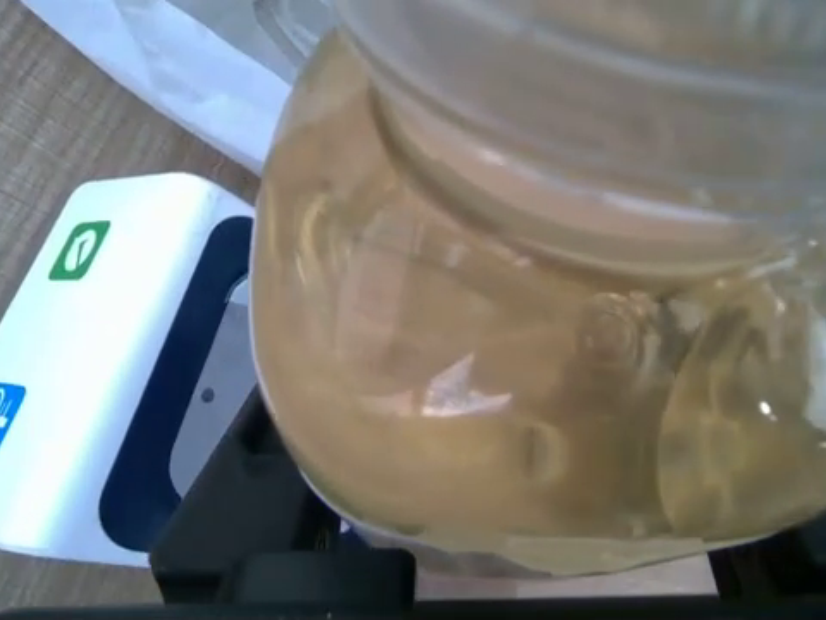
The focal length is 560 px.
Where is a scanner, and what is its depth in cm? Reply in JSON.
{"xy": [93, 388], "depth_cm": 11.1}
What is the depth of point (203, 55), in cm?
12.7
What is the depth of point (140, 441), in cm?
11.5
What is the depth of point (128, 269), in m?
0.120
